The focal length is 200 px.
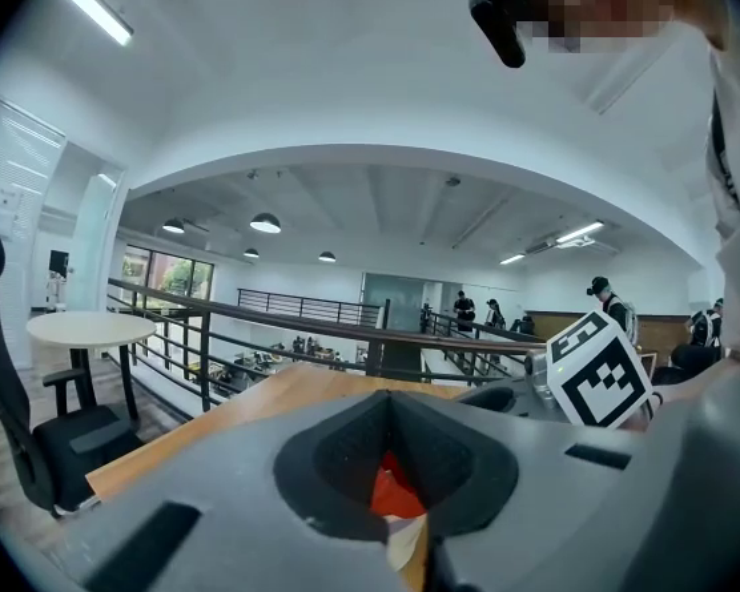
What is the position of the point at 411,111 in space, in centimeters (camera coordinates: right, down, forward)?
(27.9, -133.3, 111.4)

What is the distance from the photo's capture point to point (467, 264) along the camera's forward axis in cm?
619.8

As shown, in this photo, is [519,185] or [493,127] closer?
[493,127]

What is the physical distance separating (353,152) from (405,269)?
5.449 metres

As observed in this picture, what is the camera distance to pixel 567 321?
4.107 metres

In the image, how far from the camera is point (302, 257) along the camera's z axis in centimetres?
700.7

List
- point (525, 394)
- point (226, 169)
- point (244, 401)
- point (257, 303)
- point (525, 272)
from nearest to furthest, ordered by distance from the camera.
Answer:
point (525, 394)
point (244, 401)
point (226, 169)
point (525, 272)
point (257, 303)

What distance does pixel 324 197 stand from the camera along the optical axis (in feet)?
15.520

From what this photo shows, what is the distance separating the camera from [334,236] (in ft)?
22.434

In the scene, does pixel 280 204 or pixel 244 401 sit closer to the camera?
pixel 244 401

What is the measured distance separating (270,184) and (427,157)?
4261 millimetres

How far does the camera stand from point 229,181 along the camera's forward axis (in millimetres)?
3791

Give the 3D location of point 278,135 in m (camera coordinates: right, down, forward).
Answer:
(-0.719, -1.225, 1.232)

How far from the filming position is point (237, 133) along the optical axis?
129.9 centimetres

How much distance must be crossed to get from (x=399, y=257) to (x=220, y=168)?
18.526 ft

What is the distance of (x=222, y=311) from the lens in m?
1.301

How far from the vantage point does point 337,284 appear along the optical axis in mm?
7087

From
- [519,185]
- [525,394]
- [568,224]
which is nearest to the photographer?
[525,394]

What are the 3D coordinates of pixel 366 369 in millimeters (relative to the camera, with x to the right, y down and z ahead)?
(-23, 429, 1142)

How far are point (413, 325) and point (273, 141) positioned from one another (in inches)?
256.04

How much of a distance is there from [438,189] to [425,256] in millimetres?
2859

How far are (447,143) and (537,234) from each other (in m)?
5.106

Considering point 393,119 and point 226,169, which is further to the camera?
point 226,169
